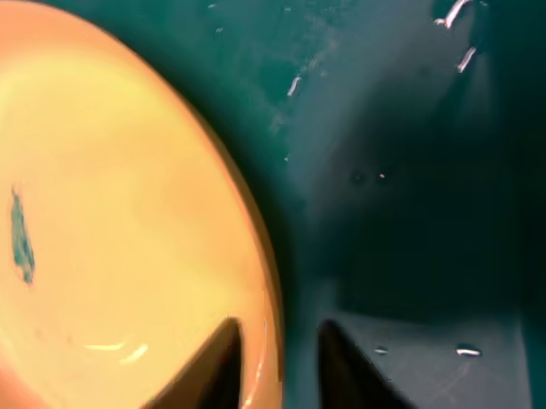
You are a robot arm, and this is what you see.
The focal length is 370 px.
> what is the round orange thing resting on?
it's resting on a dark teal surface with water drops on it.
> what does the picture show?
a close-up of a shiny yellow-orange plate on a wet, dark teal surface, with the dark tips of a gripper at the bottom edge.
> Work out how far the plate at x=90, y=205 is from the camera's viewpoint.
13.1 centimeters
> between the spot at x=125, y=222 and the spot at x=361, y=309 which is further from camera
The spot at x=125, y=222
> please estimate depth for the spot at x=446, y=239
9.0 centimeters
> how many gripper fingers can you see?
there are two gripper fingers.
